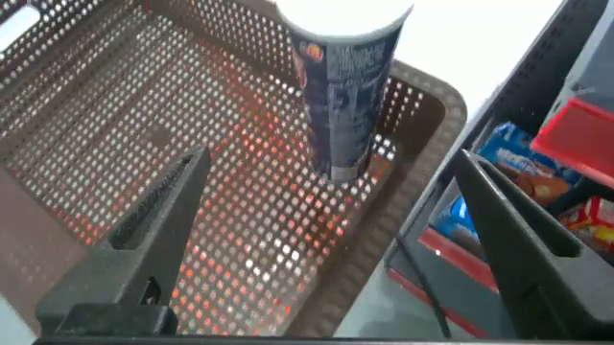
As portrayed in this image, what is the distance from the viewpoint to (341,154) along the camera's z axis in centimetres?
25.4

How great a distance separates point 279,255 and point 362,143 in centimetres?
14.6

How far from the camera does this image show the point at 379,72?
166 millimetres

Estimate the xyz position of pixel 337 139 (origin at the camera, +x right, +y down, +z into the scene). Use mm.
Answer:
(22, -27, 228)

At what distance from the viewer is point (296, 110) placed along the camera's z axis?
0.368 m

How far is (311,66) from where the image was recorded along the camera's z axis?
0.161m

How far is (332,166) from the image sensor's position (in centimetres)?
28.2

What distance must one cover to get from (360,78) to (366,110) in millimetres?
38

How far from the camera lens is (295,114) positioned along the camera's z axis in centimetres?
36.7

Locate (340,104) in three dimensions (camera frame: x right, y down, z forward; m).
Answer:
(0.020, -0.042, 0.184)

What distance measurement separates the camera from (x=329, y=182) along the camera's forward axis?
331mm

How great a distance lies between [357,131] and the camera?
0.218 metres

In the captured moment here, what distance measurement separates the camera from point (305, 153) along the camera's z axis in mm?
351

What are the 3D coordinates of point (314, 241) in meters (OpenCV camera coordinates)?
(0.008, 0.065, 0.315)
